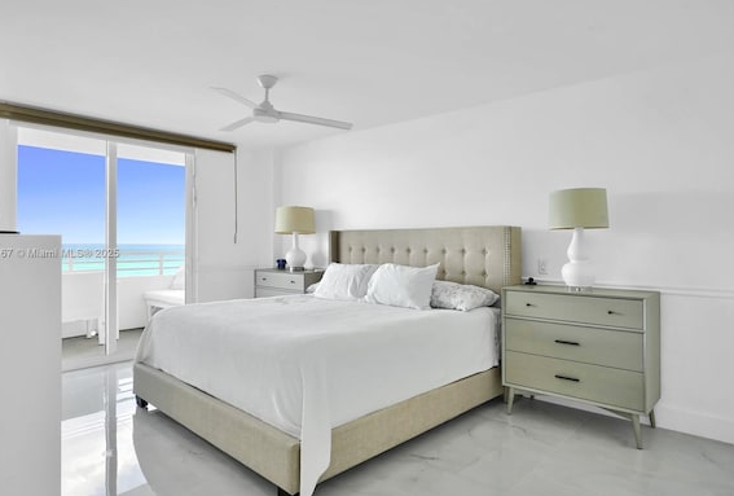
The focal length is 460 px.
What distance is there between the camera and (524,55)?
2866mm

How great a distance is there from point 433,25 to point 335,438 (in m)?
2.16

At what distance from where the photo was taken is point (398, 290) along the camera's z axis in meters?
3.48

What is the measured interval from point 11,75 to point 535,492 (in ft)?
13.6

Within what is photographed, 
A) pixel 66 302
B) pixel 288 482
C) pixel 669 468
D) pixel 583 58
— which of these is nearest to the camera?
pixel 288 482

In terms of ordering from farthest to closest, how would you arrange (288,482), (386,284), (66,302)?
(66,302), (386,284), (288,482)

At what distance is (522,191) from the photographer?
364cm

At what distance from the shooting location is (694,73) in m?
2.92

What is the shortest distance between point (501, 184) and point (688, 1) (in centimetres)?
172

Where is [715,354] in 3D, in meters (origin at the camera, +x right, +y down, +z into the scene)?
(2.14, 0.65, 2.82)

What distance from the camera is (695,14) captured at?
2361 millimetres

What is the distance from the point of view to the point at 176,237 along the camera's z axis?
514cm

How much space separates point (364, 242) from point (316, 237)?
3.06 feet

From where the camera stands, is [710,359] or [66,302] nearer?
[710,359]

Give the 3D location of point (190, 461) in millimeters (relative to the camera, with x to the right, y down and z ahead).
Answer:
(-943, 1145, 2459)

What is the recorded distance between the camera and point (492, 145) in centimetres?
382

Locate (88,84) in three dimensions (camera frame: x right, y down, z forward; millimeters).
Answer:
(-2025, -1186, 3376)

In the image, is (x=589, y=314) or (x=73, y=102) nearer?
(x=589, y=314)

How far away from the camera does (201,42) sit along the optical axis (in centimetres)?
267

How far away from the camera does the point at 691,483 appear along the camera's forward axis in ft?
7.41

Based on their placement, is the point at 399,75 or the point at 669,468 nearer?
the point at 669,468

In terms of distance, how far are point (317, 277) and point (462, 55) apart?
2.72 metres

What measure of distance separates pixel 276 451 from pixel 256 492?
0.31 metres
